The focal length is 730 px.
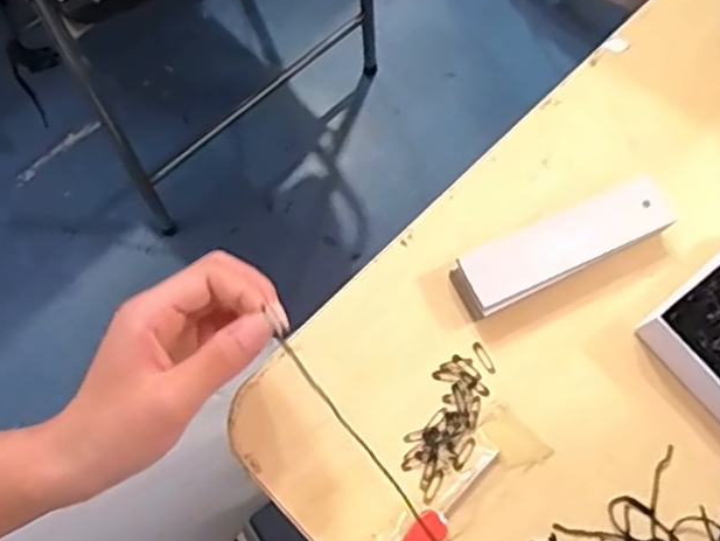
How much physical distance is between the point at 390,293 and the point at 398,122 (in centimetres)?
89.6

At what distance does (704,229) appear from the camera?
452 mm

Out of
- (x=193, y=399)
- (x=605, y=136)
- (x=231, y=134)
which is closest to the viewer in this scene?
(x=193, y=399)

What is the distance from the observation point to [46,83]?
1.217 metres

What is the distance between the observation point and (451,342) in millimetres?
419

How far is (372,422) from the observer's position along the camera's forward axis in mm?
404

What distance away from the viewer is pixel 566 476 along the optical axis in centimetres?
40.2

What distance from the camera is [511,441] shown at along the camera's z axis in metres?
0.406

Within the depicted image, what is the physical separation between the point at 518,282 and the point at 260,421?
16.1cm

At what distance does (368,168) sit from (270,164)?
168 millimetres

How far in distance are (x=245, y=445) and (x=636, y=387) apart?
0.711 feet

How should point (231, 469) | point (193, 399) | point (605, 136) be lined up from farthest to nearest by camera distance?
point (231, 469) > point (605, 136) > point (193, 399)

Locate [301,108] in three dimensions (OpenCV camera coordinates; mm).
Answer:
(-99, -274, 1238)

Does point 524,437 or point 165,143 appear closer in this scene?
point 524,437

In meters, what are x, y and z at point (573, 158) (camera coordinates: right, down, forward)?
(0.130, -0.069, 0.464)

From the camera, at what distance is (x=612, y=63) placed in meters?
0.485

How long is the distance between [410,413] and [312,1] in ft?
3.618

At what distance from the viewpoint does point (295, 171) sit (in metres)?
1.233

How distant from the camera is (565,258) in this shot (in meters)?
0.422

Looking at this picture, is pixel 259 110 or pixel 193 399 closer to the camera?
pixel 193 399

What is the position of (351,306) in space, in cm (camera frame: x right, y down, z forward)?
(-0.5, 2.1, 42.0)

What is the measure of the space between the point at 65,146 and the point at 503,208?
99.8cm

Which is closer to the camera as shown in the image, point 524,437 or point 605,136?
point 524,437
